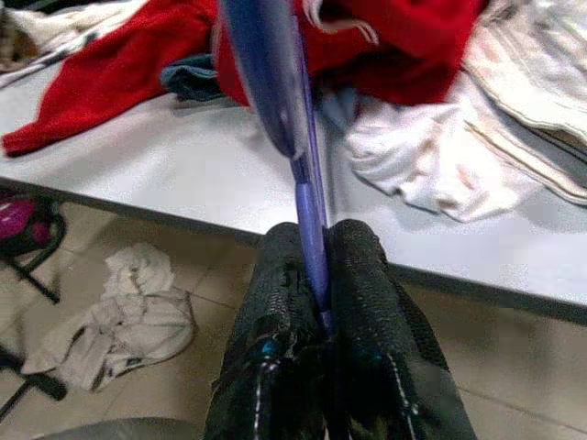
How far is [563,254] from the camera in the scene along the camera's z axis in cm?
19.7

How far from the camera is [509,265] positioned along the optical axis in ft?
0.649

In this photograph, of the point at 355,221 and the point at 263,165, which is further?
the point at 263,165

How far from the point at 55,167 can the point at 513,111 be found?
0.430 m

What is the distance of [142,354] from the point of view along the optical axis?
3.289ft

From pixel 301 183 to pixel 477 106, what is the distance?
0.750 feet

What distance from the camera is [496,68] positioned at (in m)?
0.262

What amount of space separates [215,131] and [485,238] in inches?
10.38

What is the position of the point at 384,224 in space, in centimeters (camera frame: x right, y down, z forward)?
(5.7, 0.5, 23.4)

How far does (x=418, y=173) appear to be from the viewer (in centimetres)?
23.4

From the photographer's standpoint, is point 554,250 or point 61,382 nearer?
point 554,250

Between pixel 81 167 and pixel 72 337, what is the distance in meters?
0.933

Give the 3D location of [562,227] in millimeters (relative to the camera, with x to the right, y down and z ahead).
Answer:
(150, 6, 208)

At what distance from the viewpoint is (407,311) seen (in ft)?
0.209

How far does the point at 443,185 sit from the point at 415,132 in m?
0.038

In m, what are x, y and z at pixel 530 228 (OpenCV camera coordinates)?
(0.135, 0.007, 0.211)

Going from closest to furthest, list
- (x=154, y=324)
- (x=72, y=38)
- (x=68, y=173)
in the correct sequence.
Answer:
(x=68, y=173)
(x=72, y=38)
(x=154, y=324)

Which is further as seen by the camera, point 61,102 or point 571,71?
point 61,102

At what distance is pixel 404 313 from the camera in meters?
0.062

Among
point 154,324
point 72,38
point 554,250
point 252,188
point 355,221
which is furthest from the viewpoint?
point 154,324

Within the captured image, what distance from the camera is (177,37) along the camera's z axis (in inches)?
16.34

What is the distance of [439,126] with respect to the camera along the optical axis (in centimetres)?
23.7

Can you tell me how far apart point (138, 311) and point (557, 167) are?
1.093m
